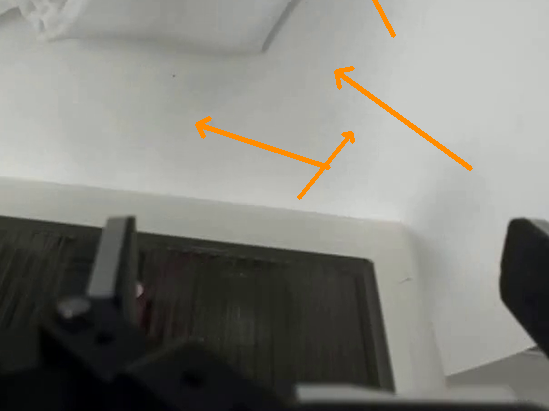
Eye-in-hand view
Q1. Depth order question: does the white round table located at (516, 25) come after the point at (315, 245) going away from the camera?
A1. nope

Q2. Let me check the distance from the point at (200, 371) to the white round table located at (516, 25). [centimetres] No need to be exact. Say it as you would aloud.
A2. forty-one centimetres

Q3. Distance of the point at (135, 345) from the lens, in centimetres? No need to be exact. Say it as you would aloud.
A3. eleven centimetres

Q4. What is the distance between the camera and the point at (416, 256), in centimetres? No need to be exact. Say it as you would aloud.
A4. fifty-nine centimetres

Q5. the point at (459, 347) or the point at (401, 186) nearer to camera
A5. the point at (401, 186)

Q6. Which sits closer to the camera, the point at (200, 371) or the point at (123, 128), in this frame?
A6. the point at (200, 371)

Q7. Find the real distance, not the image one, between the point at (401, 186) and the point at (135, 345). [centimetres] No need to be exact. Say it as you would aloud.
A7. forty-five centimetres

